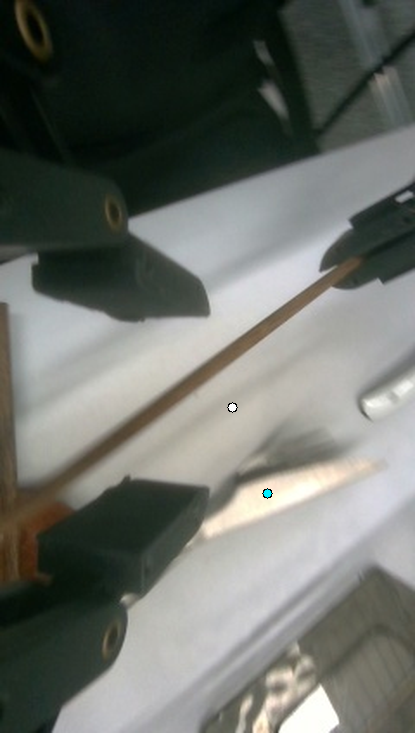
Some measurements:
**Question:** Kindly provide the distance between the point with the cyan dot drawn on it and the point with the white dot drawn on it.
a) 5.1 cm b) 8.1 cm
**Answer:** a)

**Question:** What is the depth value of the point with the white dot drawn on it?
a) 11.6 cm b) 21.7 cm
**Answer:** b)

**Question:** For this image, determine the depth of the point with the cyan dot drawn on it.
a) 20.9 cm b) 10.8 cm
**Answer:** a)

